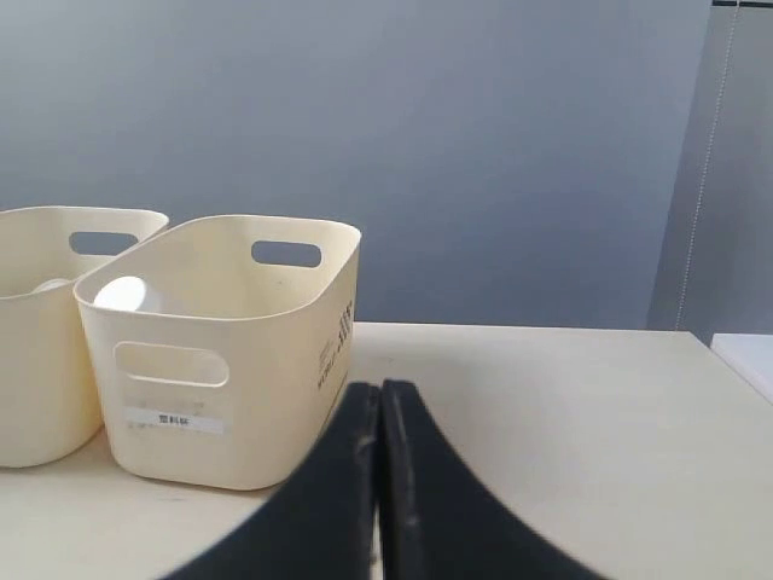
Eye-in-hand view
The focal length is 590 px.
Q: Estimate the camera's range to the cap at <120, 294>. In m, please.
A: Depth: 0.409 meters.
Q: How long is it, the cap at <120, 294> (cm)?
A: 4.0 centimeters or so.
